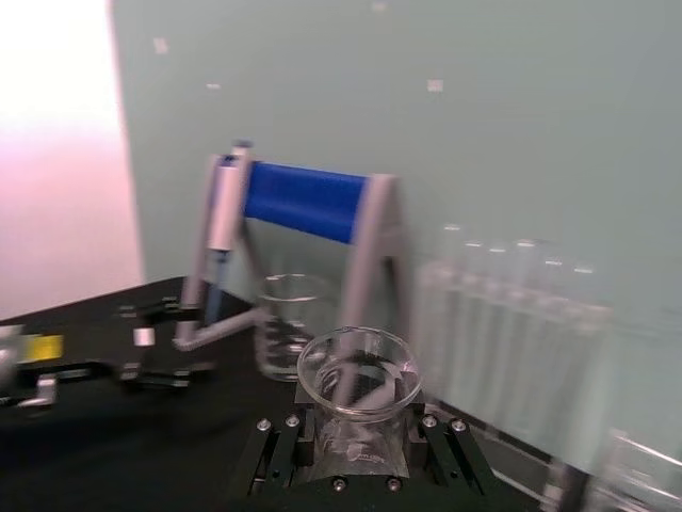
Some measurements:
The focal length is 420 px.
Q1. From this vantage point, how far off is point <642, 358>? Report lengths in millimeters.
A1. 354

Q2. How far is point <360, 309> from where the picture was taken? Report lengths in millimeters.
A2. 404

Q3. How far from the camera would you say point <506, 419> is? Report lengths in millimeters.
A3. 448

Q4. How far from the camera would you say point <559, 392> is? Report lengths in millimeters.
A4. 403

